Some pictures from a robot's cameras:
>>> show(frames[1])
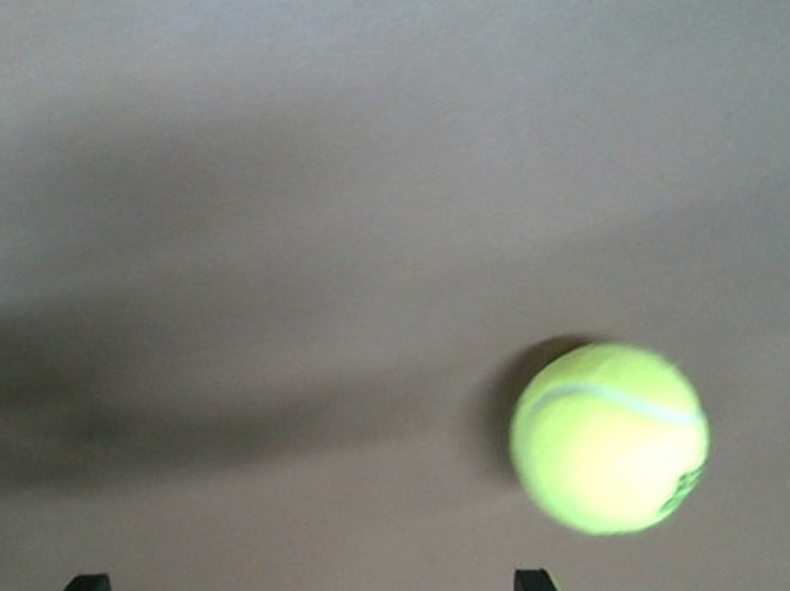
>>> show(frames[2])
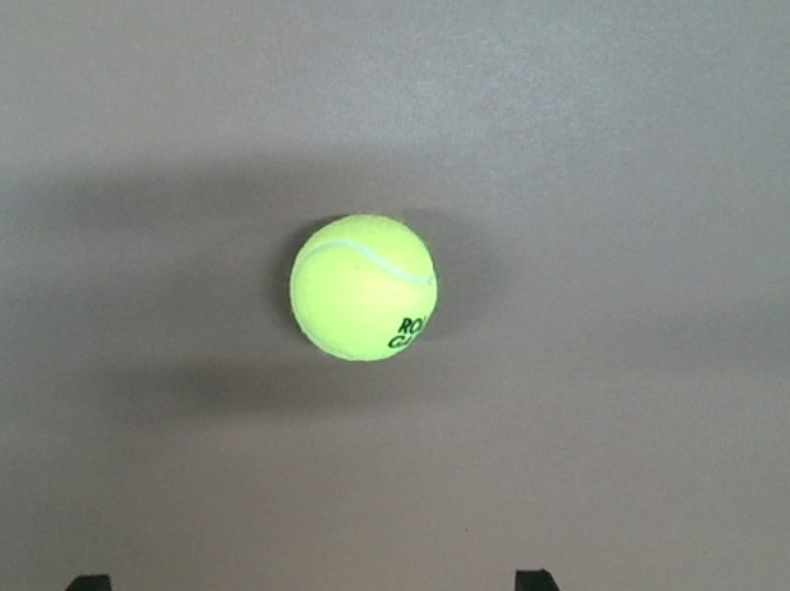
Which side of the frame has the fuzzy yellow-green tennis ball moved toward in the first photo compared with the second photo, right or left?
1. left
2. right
2
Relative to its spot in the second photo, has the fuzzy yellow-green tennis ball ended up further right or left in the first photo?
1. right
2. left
1
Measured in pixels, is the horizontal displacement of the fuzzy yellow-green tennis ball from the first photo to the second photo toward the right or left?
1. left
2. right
1
